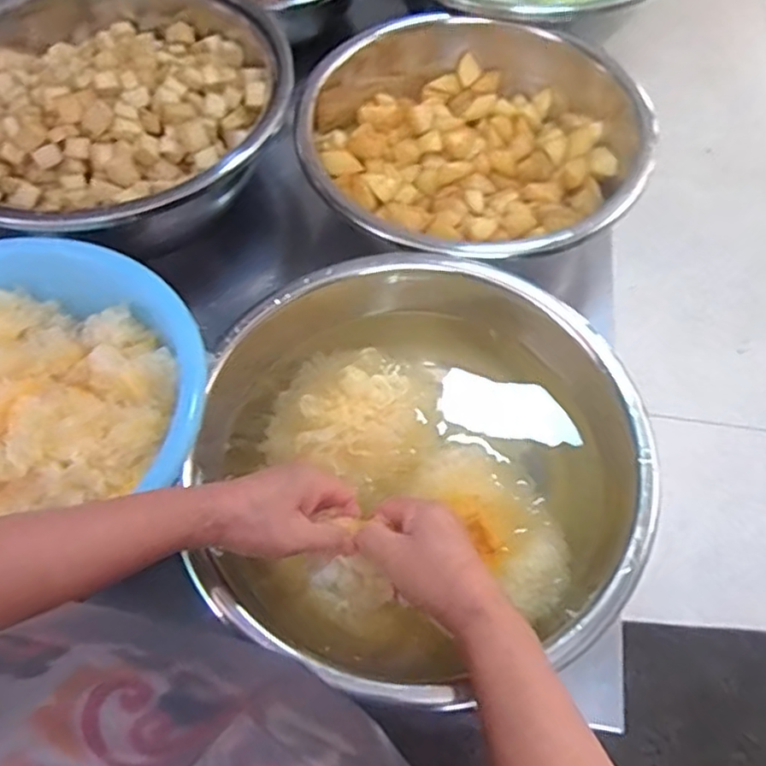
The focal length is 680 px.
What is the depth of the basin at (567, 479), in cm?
60.4
